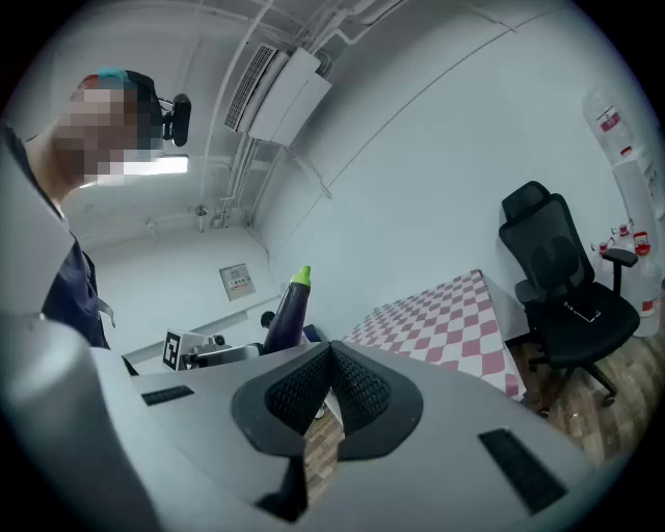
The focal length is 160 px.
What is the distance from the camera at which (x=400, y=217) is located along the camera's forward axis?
41.98 inches

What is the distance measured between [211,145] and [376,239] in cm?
183.2

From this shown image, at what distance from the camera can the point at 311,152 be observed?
4.470 ft

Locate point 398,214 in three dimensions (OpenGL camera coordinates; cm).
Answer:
(46.9, 34.4, -106.8)

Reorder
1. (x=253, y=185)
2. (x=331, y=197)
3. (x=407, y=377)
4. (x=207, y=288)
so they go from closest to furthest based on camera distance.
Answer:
(x=407, y=377) < (x=331, y=197) < (x=207, y=288) < (x=253, y=185)

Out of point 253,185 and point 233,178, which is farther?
point 253,185

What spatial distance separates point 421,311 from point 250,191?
2.256 m

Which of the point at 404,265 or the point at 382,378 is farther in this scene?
the point at 404,265

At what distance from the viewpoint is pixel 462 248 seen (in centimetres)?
87.0

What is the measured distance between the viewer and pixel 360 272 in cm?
136.0

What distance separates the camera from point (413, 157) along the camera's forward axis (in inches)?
35.23

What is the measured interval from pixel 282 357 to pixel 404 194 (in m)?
1.192

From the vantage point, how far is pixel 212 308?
1.481 m

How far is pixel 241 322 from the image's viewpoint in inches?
64.55

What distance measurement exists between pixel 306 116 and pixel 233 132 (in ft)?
2.433

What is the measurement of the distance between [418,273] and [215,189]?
2273 mm

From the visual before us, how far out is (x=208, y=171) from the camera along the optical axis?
1.273 metres

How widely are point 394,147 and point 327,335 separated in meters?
1.999

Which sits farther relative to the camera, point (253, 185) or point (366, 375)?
point (253, 185)

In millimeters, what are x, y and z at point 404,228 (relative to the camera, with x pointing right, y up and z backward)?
(513, 245, -1069)

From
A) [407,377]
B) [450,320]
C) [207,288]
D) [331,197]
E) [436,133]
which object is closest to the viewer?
[407,377]

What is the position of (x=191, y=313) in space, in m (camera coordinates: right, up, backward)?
(-1.564, -0.567, -1.315)

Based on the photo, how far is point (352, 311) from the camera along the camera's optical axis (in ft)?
4.925
